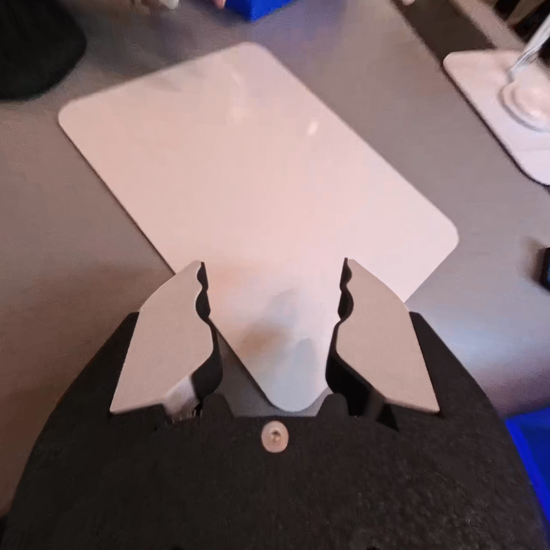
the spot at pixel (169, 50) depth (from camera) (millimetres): 250
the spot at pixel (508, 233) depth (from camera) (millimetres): 232
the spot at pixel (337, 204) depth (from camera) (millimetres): 213
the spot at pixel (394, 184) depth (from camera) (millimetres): 233
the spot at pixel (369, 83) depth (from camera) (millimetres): 282
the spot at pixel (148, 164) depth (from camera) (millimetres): 198
